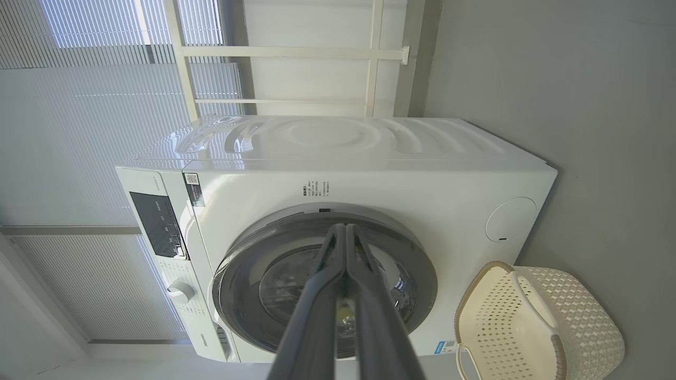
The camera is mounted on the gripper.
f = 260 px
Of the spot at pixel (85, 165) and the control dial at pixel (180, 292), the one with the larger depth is the spot at pixel (85, 165).
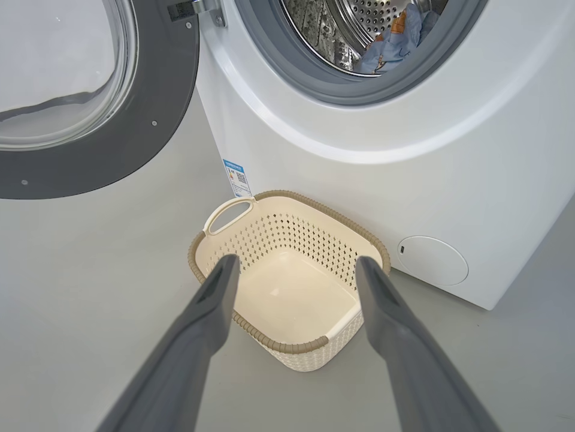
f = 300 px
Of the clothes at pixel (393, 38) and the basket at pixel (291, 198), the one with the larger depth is the basket.
